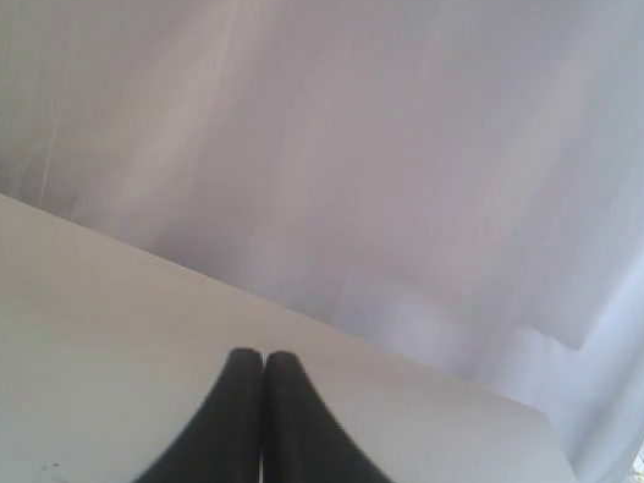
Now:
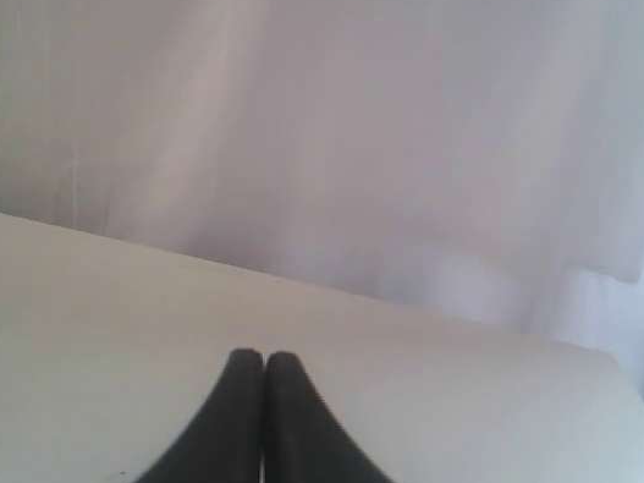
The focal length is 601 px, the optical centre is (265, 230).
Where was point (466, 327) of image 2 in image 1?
[412, 367]
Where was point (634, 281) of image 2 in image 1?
[577, 348]
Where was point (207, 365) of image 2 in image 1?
[156, 367]
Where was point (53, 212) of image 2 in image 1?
[20, 187]
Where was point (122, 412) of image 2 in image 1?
[64, 403]
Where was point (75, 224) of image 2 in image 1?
[40, 203]
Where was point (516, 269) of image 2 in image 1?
[468, 318]
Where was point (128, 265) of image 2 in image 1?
[90, 254]
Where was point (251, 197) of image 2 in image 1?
[224, 206]
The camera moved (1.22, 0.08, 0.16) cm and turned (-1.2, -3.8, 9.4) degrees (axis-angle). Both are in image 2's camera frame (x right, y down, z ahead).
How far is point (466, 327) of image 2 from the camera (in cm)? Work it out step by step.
Same point in image 1: (412, 367)
Lens distortion: small
Corrected for the turn = (412, 367) rotated by (1.2, 3.8, -9.4) degrees = (474, 327)
Shift in x = 474 - 466 = 8 px, too small to triangulate
Depth by eye ≈ 78.5 cm
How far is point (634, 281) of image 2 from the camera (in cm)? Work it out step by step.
Same point in image 1: (577, 348)
Lens distortion: small
Corrected for the turn = (577, 348) rotated by (1.2, 3.8, -9.4) degrees = (643, 282)
Shift in x = 643 - 634 = 9 px, too small to triangulate
Depth by eye ≈ 76.7 cm
